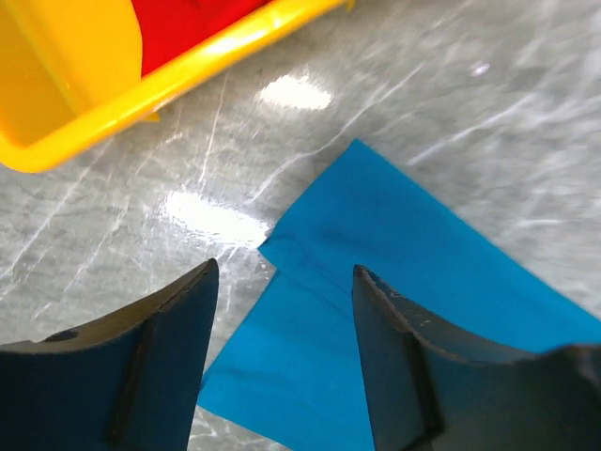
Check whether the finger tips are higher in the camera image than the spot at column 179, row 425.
Yes.
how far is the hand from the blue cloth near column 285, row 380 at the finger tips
Approximately 15.2 cm.
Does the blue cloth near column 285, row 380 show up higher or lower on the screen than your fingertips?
Lower.
